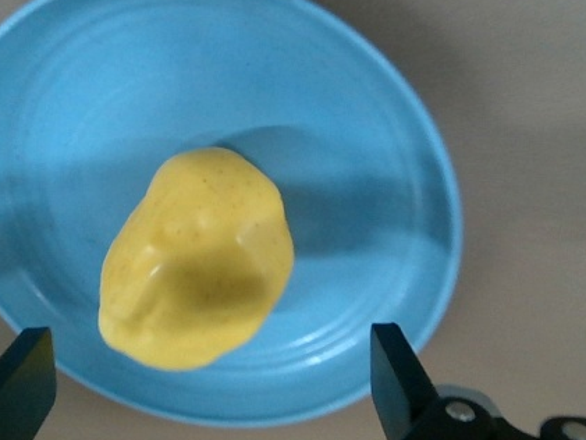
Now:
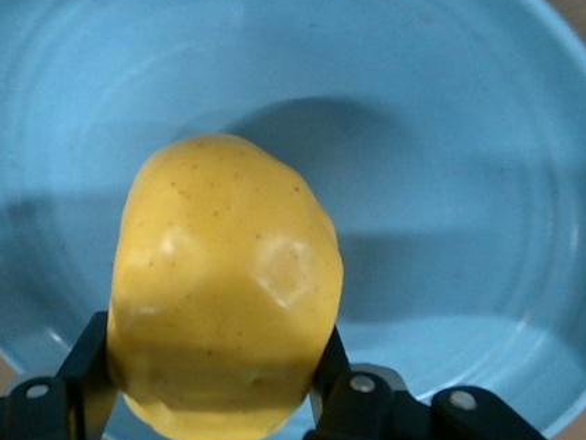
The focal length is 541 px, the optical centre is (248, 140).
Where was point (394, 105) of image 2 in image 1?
[303, 121]
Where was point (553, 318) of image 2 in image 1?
[410, 273]
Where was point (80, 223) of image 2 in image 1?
[69, 203]
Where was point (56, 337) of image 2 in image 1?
[43, 296]
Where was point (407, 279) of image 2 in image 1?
[312, 247]
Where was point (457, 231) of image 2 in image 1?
[346, 212]
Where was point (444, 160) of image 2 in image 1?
[337, 161]
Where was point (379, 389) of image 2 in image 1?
on the gripper
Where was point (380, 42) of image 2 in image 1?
[293, 78]
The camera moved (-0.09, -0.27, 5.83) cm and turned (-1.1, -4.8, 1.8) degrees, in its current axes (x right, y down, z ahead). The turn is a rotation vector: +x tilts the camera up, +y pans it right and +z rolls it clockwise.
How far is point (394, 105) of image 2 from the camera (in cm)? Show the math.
Match in image 1: (303, 121)
Lens distortion: small
Corrected for the turn = (303, 121) rotated by (1.1, 4.8, -1.8) degrees = (349, 108)
Shift in x = 349 - 394 = -45 px
Pixels from centre = 349 - 248 = 101 px
Depth = (focal length * move right - pixels from centre * move ahead) / shift = (541 * (-0.09) - 101 * 5.83) / (-45) = (-48.69 - 588.83) / (-45) = -637.52 / (-45) = 14.2 cm
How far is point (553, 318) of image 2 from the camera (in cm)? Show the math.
Match in image 1: (410, 273)
Lens distortion: small
Corrected for the turn = (410, 273) rotated by (1.1, 4.8, -1.8) degrees = (464, 260)
Shift in x = 464 - 553 = -89 px
Pixels from centre = 464 - 248 = 216 px
Depth = (focal length * move right - pixels from centre * move ahead) / shift = (541 * (-0.09) - 216 * 5.83) / (-89) = (-48.69 - 1259.28) / (-89) = -1307.97 / (-89) = 14.7 cm
